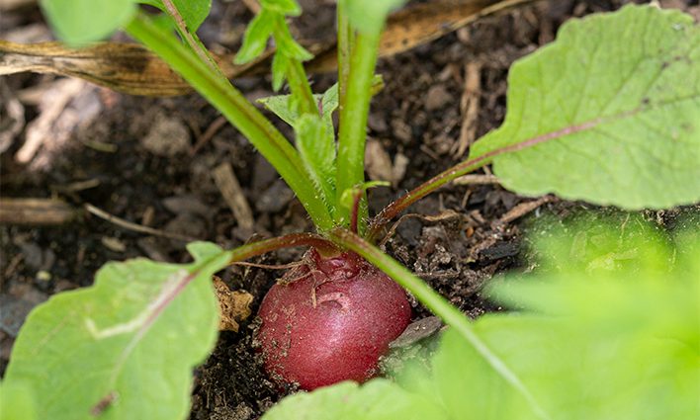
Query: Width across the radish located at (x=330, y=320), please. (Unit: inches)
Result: About 1.1 in, judging by the image.
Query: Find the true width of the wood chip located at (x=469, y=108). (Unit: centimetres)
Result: About 0.4 cm across.
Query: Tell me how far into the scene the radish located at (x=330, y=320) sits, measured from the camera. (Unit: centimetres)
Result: That's 25.0 cm.
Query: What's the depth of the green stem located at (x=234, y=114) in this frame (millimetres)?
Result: 233 mm.
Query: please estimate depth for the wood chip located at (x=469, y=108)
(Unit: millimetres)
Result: The wood chip located at (x=469, y=108) sits about 317 mm away.
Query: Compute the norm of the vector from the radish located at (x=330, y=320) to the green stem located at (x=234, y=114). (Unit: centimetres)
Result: Somewhere around 4.5 cm.
